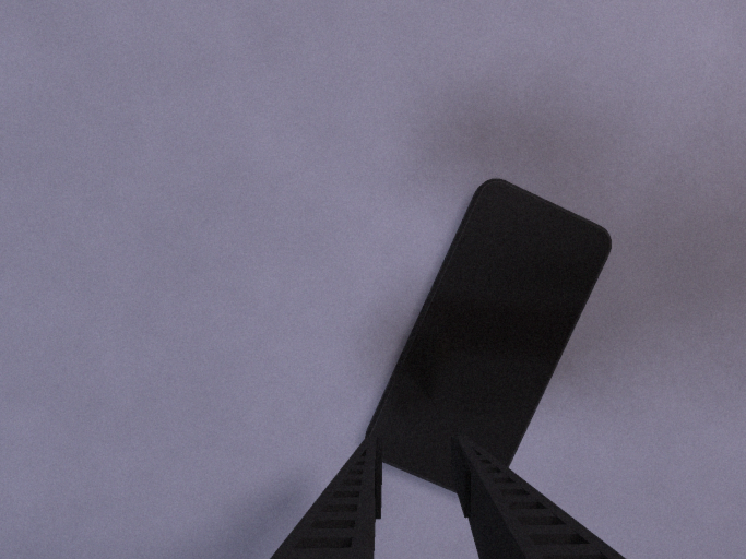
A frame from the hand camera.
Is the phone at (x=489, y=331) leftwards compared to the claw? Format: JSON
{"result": false}
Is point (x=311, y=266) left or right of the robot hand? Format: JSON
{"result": "left"}
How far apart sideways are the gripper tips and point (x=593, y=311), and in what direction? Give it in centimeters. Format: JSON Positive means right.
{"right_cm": 8.9}
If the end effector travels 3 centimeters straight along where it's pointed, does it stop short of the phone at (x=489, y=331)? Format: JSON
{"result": true}
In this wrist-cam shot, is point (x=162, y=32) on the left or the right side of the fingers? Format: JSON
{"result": "left"}
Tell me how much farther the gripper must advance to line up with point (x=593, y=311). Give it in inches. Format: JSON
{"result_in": 2.1}
